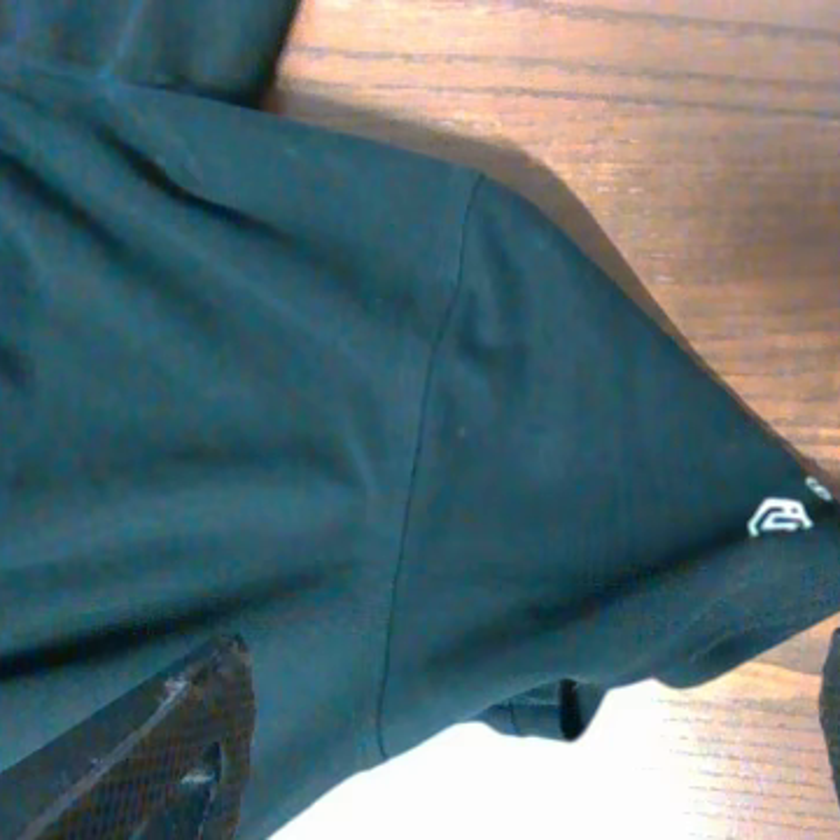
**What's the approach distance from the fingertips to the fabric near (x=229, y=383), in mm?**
roughly 174 millimeters

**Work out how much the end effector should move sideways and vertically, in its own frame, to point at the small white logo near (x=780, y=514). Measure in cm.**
7.6 centimeters right, 5.3 centimeters down

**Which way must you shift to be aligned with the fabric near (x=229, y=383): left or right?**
left

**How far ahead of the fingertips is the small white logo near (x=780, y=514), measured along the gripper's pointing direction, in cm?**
roughly 12.8 centimeters

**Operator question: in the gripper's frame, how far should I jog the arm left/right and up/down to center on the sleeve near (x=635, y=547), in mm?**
32 millimeters right, 65 millimeters down

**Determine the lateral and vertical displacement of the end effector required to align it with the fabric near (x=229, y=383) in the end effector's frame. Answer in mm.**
107 millimeters left, 29 millimeters down

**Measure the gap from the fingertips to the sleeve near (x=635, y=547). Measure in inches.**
roughly 5.8 inches

